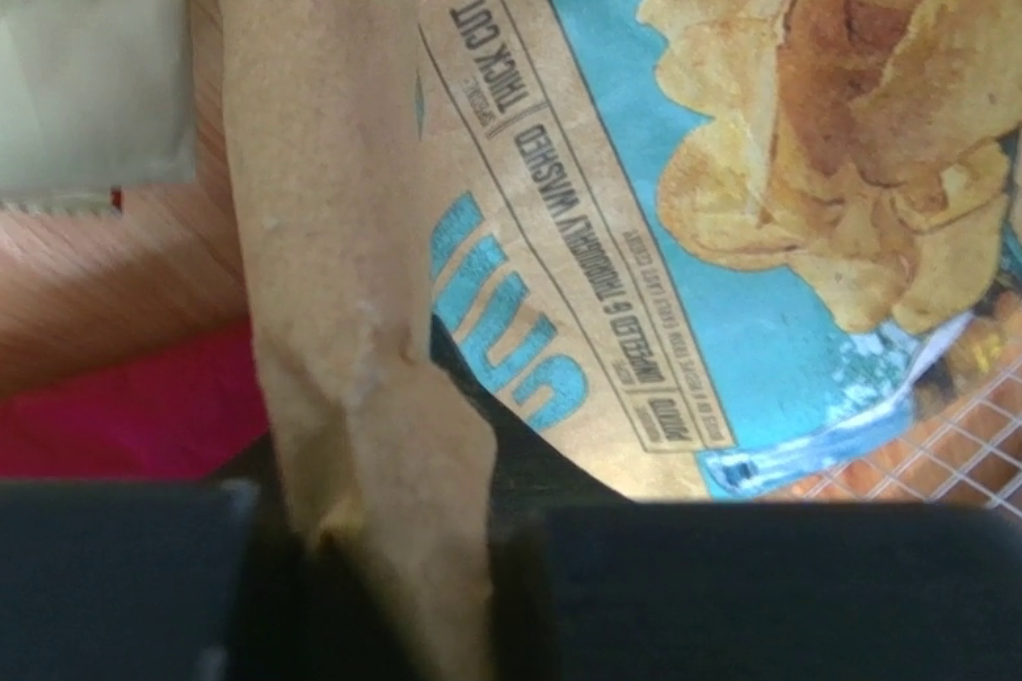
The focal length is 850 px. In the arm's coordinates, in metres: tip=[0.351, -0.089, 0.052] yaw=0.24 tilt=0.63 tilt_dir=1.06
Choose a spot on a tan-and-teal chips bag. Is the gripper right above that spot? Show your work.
Tan-and-teal chips bag: at (661, 38)
Spot straight below the gripper: (317, 236)
Offset right in the picture ≈ 0.071 m
Offset up in the picture ≈ 0.040 m
Picture right, in the arm's axes = (cos(yaw), sin(yaw)) = (cos(0.24), sin(0.24)) = (0.971, 0.238)
Picture up, in the arm's axes = (-sin(yaw), cos(yaw)) = (-0.238, 0.971)
Move = offset right · picture right + offset up · picture up = 0.071 · (0.971, 0.238) + 0.040 · (-0.238, 0.971) = (0.059, 0.056) m
New position = tip + move = (0.351, -0.089) + (0.059, 0.056) = (0.410, -0.033) m
Length of the move = √(0.059² + 0.056²) = 0.081 m
Lined up (within 0.02 m)? 0.081 ≥ 0.02, so no
